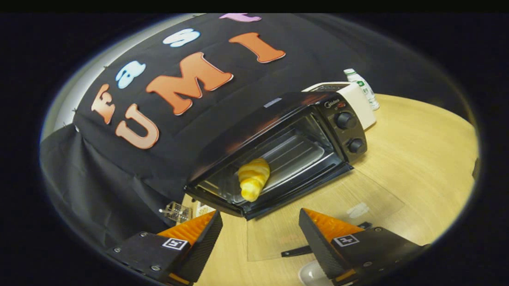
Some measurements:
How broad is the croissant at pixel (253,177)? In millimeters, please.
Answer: I'd estimate 67 millimeters.
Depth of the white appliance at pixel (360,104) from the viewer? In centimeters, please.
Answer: The depth is 28.4 centimeters.
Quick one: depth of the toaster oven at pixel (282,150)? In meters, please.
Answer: The toaster oven at pixel (282,150) sits about 0.401 meters away.
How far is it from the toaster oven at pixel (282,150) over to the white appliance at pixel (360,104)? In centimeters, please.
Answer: Straight line: 25.4 centimeters.
